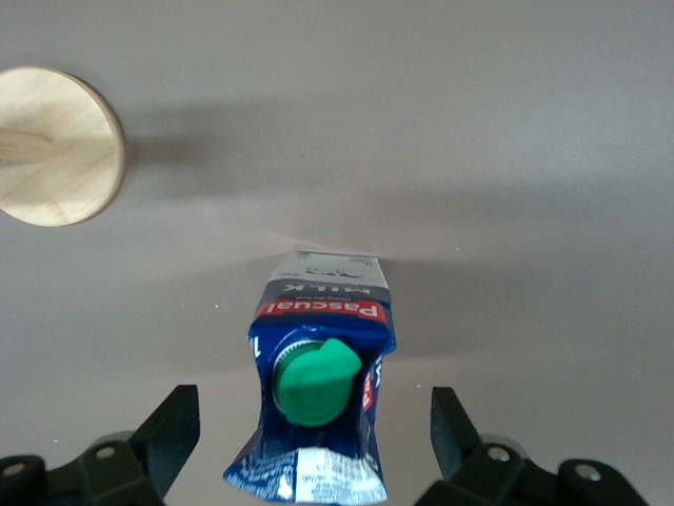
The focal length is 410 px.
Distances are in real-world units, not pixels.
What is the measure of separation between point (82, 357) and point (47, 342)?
0.110 ft

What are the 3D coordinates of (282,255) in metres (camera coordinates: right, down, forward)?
(-0.049, -0.002, 0.351)

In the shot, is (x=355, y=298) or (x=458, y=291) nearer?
(x=355, y=298)

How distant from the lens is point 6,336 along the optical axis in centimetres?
36.4

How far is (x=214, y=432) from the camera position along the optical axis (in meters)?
0.380

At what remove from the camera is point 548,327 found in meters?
0.362

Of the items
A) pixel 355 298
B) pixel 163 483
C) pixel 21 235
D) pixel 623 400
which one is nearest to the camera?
pixel 163 483

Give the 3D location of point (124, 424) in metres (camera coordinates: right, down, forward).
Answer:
(-0.202, 0.156, 0.379)

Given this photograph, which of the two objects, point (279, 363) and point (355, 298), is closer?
point (279, 363)

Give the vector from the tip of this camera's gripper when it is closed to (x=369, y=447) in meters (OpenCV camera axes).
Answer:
(0.022, 0.016, 0.003)

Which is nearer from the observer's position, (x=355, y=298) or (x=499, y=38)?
(x=355, y=298)

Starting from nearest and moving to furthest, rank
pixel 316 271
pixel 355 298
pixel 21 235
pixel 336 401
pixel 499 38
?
pixel 336 401, pixel 355 298, pixel 316 271, pixel 499 38, pixel 21 235

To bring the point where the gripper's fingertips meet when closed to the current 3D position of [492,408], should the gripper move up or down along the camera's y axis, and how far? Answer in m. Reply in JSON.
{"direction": "down", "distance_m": 0.077}

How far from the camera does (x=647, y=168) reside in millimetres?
337

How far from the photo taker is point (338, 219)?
345mm

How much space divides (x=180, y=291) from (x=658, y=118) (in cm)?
42.6

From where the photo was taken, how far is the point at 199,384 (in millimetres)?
372

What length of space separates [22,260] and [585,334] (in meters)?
0.500

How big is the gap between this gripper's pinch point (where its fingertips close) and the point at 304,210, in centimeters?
20.8

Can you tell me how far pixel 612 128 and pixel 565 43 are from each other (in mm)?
79

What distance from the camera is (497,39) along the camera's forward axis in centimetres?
32.0

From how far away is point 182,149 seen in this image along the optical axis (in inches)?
13.19

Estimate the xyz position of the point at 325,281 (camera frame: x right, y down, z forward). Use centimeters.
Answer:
(-0.8, 1.4, 23.4)

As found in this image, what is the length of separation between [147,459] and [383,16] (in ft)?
1.085

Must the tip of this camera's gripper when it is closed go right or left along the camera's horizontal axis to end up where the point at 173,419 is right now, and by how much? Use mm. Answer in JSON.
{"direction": "left", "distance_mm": 43}

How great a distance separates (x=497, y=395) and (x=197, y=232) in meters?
0.306

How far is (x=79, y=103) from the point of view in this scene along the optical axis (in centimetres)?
31.8
